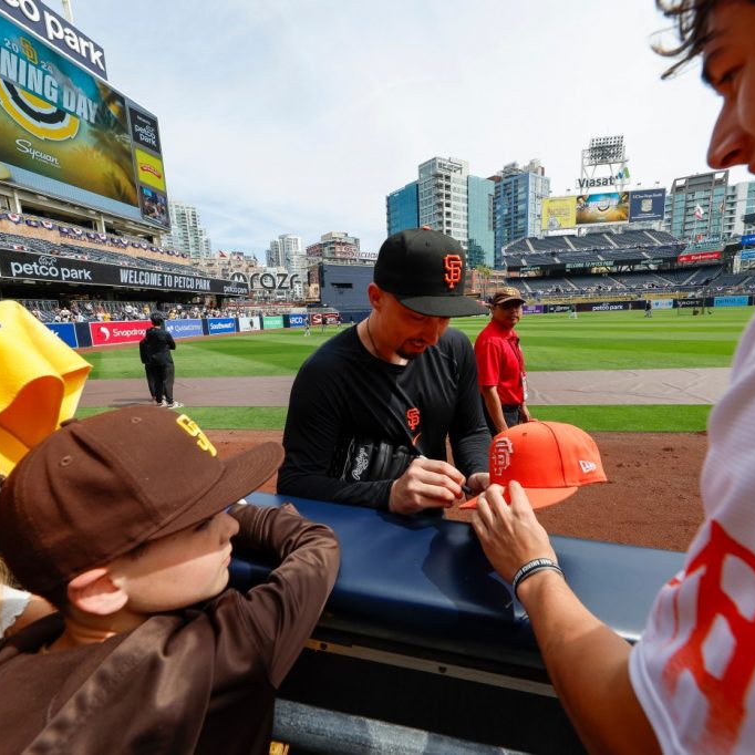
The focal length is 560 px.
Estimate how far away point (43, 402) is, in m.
0.680
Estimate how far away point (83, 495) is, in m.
0.593
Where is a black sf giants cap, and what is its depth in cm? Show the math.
Location: (425, 273)
Edge pixels: (385, 242), (483, 313)
Apparent size = sqrt((483 - 385)^2 + (313 - 242)^2) = 121 px
Real size: about 20.4 cm
Depth = focal length * real size / apparent size = 560 * 20.4 / 121 = 94.4 cm
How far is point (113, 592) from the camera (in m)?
0.616
